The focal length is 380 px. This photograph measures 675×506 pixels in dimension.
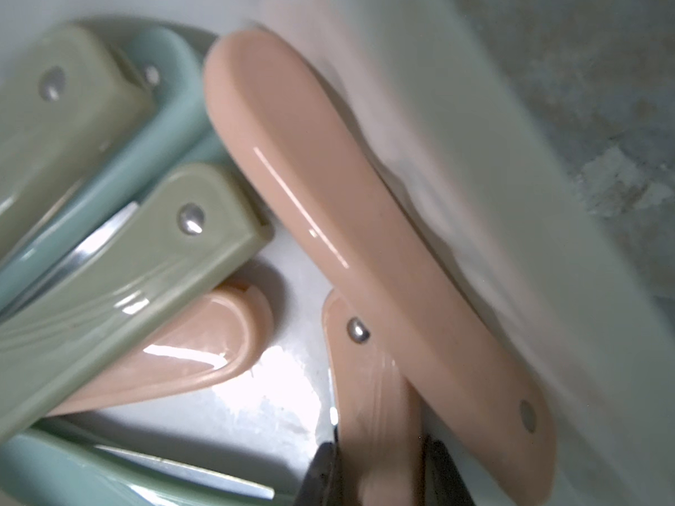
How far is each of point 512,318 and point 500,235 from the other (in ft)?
0.064

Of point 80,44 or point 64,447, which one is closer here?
point 80,44

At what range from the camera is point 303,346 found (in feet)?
0.314

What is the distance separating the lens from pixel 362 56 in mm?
84

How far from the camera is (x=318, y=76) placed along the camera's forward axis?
87 millimetres

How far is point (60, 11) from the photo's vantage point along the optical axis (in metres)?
0.088

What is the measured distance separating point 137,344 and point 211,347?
0.016m

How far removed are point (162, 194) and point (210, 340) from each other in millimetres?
31

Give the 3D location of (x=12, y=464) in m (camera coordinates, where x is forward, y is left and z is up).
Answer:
(0.106, 0.083, -0.051)

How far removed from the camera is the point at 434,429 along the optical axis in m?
0.089

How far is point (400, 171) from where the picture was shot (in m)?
0.088

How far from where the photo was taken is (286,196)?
0.231ft

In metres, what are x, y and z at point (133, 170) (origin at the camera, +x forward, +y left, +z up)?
(0.081, 0.041, 0.016)

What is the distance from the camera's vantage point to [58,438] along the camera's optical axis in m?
0.103

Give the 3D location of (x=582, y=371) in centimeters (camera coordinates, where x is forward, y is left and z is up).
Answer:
(9.0, -6.2, -2.8)

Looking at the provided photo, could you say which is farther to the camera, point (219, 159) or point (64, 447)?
point (64, 447)

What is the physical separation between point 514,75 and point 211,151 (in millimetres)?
68

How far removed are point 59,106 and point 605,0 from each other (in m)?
0.113

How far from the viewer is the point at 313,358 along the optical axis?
96 mm

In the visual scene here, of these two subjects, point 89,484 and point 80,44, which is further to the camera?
point 89,484
